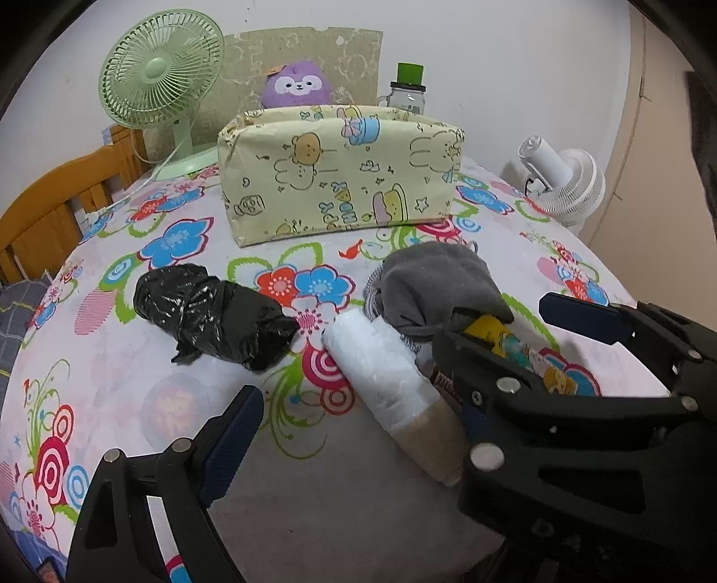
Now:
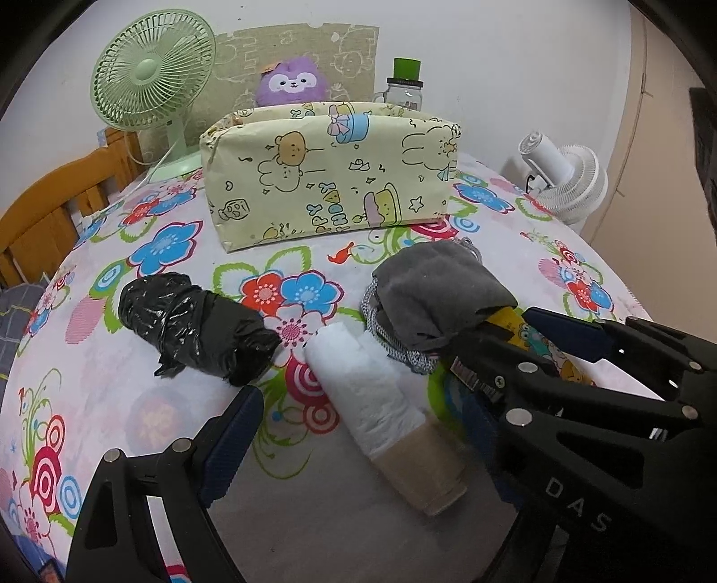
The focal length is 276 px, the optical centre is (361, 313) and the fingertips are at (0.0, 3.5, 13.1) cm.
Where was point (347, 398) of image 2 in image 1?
[364, 378]
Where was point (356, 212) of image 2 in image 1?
[366, 211]
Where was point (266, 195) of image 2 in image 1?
[281, 192]
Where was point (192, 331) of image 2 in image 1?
[212, 318]
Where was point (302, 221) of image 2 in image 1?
[314, 218]
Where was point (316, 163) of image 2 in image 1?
[329, 163]
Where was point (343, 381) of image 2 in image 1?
[361, 363]
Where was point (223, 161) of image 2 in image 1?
[241, 158]
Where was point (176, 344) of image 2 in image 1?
[195, 331]
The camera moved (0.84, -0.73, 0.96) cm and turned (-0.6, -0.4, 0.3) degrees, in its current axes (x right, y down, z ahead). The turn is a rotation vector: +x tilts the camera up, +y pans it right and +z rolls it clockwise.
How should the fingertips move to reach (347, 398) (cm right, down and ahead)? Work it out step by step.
Same point in image 1: (364, 378)
Lens distortion: small
With the camera's turn undone = (364, 378) rotated by (0.6, 0.4, -0.3) degrees = (366, 375)
Disparity in y = 375 - 398 = -23 px
Pixels from centre = 375 - 313 = 62 px
Depth = (focal length * move down - pixels from centre * move ahead) / disparity = (276 * (-0.73) - 62 * 0.96) / (-23) = (-201.48 - 59.52) / (-23) = -261 / (-23) = 11.3 cm
Right of the camera = (x - centre x) * depth / focal length = (347 - 361) * 11.3 / 276 = -0.6 cm
Down from the camera = (y - centre y) * depth / focal length = (398 - 313) * 11.3 / 276 = 3.5 cm
Offset = (right, down, depth) - fingertips = (-0.6, 3.5, 11.3) - (0.0, 3.5, 13.1) = (-0.6, 0.0, -1.8) cm
Is that point where the fingertips would close? yes
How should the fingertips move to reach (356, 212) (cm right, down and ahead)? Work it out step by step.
Same point in image 1: (366, 211)
Lens distortion: small
With the camera's turn undone = (366, 211) rotated by (0.6, 0.4, -0.3) degrees = (367, 208)
Disparity in x = 367 - 356 = 11 px
Pixels from centre = 367 - 361 = 6 px
Depth = (focal length * move right - pixels from centre * move ahead) / disparity = (276 * 0.84 - 6 * 0.96) / 11 = (231.84 - 5.76) / 11 = 226.08 / 11 = 20.6 cm
Right of the camera ~ -0.4 cm
Down from the camera ~ -7.9 cm
Offset = (right, down, depth) - fingertips = (-0.4, -7.9, 20.6) - (0.0, 3.5, 13.1) = (-0.4, -11.4, 7.5) cm
Is that point where the fingertips would close? no
